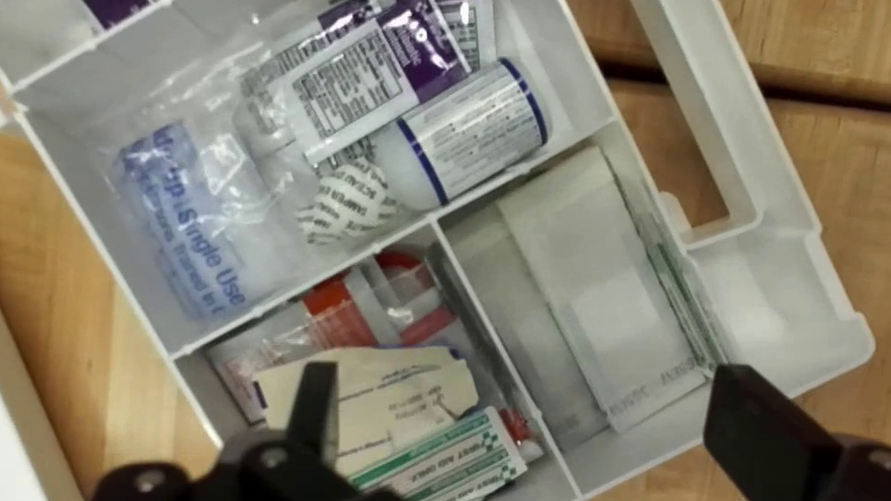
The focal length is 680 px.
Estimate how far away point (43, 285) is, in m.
0.26
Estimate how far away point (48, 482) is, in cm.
24.5
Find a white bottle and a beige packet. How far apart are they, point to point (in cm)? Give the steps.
White bottle: pixel (474, 135), depth ≈ 21.2 cm
Beige packet: pixel (400, 389), depth ≈ 22.4 cm
Difference in the image plane ≈ 8.4 cm
Depth difference = 22.4 − 21.2 = 1.2 cm
Distance = √(difference in the image plane² + depth difference²) = √(8.4² + 1.2²) = 8.5 cm
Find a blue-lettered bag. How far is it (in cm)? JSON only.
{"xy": [193, 228], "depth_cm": 23.3}
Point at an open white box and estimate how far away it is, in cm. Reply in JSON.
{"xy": [752, 304], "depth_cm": 24.6}
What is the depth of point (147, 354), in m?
0.26
